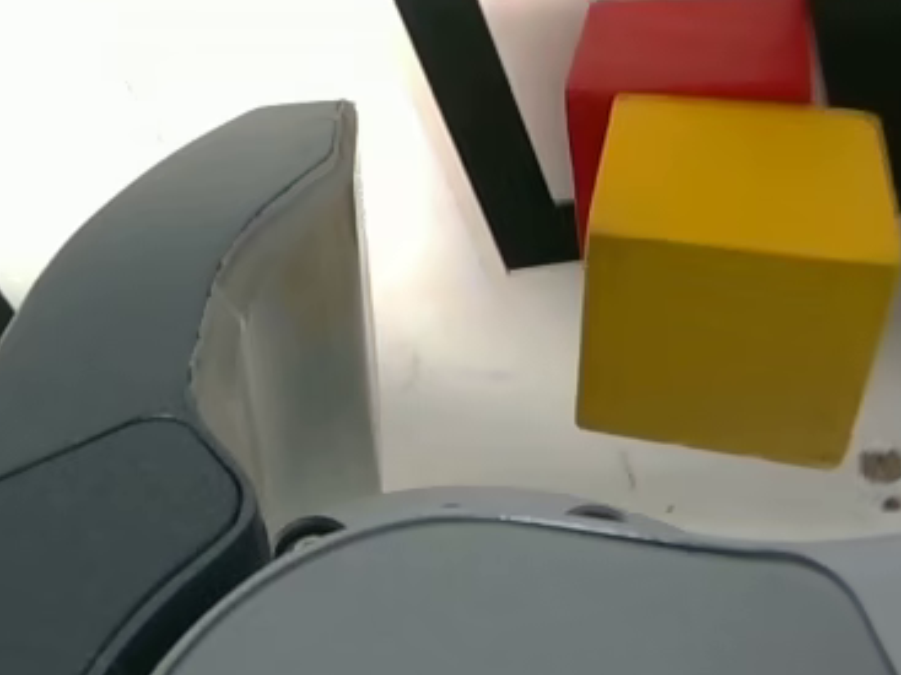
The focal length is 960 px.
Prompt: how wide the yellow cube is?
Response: About 4.1 centimetres

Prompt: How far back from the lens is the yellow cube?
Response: About 13.1 centimetres

